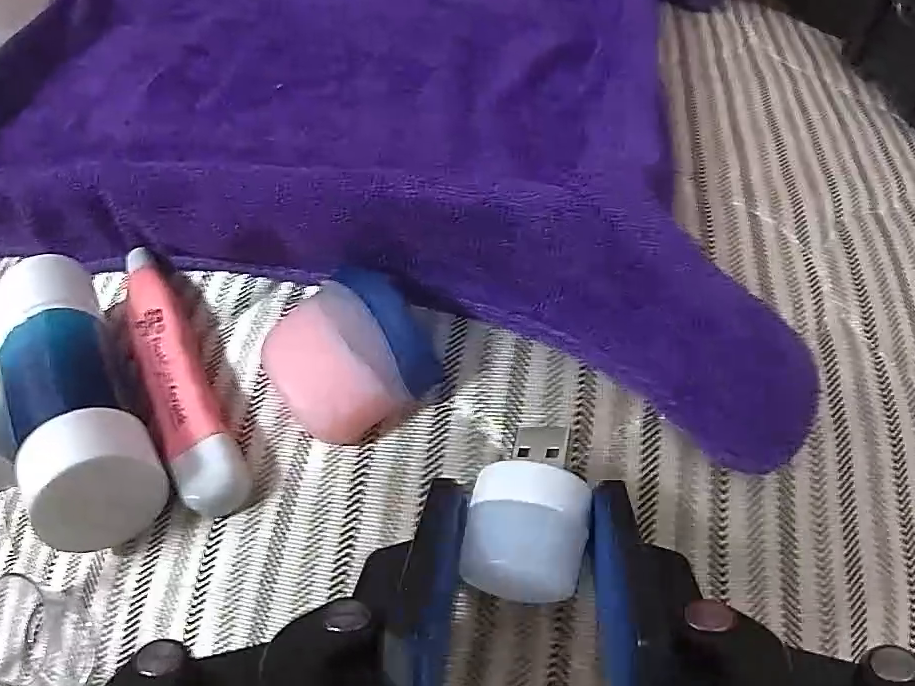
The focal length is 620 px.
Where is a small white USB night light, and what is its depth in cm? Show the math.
Position in the image: (525, 529)
Edge pixels: (469, 503), (588, 523)
Apparent span = sqrt((588 - 469)^2 + (523 - 503)^2) = 121 px
Real span: about 2.2 cm
Depth = focal length * real span / apparent span = 620 * 2.2 / 121 = 11.3 cm
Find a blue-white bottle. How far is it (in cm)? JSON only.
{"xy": [59, 404], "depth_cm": 10.3}
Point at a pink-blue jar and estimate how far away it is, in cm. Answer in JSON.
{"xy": [349, 364], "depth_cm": 12.7}
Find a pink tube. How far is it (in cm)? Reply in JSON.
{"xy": [179, 384], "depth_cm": 13.0}
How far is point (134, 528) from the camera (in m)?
0.117
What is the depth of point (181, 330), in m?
0.141
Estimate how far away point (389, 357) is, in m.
0.129
